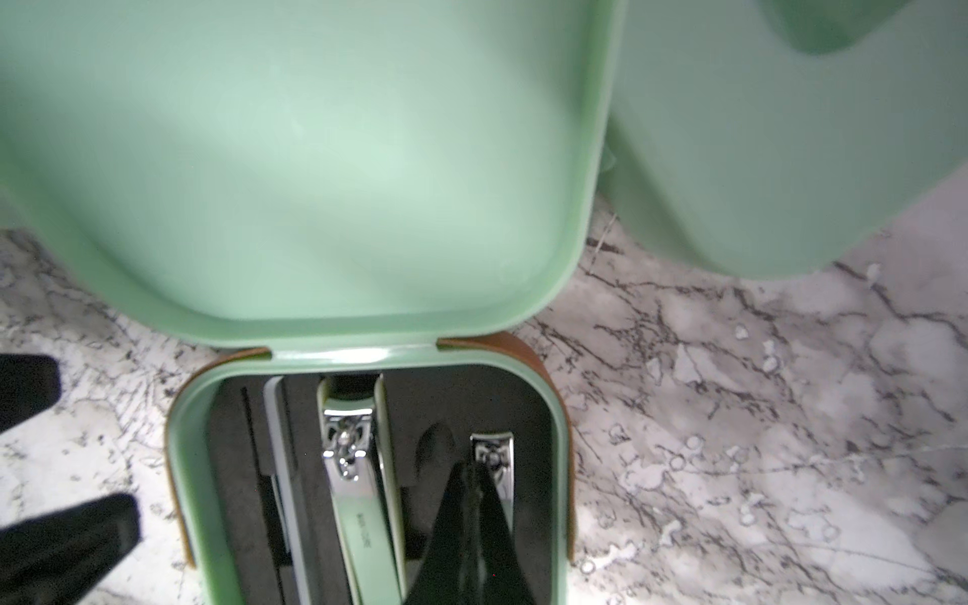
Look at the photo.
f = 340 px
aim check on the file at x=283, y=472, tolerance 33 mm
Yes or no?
No.
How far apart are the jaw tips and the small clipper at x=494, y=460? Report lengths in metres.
I estimate 0.01 m.
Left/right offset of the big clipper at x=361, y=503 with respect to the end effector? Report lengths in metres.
From here, 0.03 m left.
